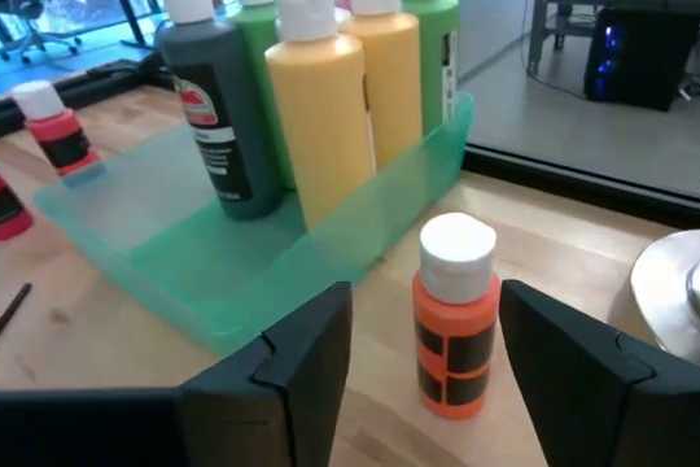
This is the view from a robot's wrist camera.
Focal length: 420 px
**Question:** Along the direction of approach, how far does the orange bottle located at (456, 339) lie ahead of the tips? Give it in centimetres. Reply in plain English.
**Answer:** The along-axis distance from the fingertips to the orange bottle located at (456, 339) works out to 3.8 centimetres.

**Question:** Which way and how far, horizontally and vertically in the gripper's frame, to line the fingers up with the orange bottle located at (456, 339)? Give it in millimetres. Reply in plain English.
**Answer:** To center the orange bottle located at (456, 339) on the tool axis, the gripper moves 12 millimetres right and 38 millimetres down.

